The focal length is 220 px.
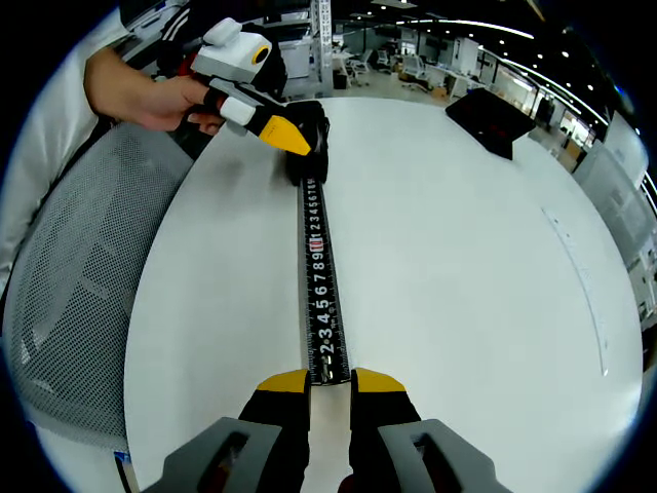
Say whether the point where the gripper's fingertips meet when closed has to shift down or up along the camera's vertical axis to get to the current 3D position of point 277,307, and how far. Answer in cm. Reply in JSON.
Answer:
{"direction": "up", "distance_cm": 2.7}

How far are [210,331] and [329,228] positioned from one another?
0.425 feet

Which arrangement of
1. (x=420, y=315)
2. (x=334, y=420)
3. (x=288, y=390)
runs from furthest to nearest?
(x=420, y=315), (x=334, y=420), (x=288, y=390)

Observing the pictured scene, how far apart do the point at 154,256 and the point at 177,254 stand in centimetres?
3.8

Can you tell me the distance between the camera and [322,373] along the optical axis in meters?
0.109

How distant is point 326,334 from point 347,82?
13.763 ft

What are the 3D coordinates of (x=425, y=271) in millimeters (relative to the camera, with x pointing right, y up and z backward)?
(80, -9, -173)

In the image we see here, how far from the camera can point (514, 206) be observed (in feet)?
0.731

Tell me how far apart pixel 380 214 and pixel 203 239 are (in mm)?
183

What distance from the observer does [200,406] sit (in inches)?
4.44

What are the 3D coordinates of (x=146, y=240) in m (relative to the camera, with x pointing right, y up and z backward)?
(-0.248, 0.028, -0.212)

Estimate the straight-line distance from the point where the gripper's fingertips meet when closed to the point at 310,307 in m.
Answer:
0.039

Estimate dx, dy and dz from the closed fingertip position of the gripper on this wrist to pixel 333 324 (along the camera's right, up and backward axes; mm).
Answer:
(-3, 23, -5)

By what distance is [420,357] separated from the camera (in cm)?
13.5

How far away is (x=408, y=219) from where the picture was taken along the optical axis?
20.5 cm

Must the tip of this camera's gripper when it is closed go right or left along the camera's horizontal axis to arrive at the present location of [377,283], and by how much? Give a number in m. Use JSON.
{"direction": "right", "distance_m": 0.032}

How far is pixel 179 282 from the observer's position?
0.169 meters

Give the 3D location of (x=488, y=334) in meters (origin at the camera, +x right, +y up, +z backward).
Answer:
(0.130, -0.060, -0.139)

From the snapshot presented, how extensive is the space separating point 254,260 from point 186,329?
0.086 meters

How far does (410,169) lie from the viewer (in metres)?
0.253

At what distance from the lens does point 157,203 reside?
237 millimetres

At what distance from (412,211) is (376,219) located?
0.043 metres

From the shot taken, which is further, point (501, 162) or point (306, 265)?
point (501, 162)

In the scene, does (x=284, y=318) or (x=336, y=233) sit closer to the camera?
(x=284, y=318)

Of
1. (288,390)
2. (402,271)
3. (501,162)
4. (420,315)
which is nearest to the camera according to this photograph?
(288,390)

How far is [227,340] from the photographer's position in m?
0.143

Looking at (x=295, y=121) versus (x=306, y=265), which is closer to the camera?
(x=306, y=265)
